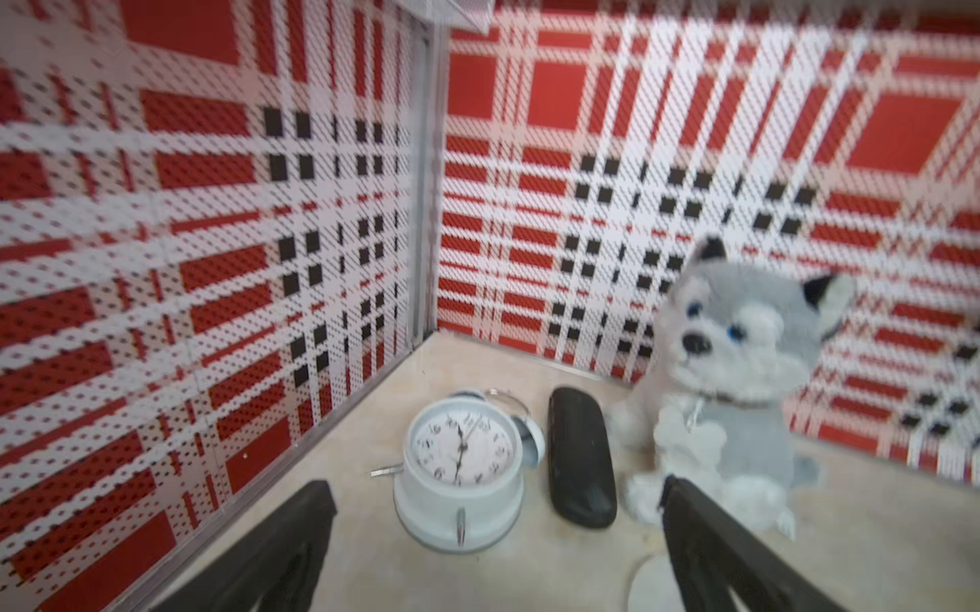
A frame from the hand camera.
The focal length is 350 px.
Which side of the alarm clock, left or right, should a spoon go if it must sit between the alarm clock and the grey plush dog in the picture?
Right

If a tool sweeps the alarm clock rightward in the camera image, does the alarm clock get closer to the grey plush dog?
Yes

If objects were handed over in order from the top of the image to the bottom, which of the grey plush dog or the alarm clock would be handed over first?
The grey plush dog

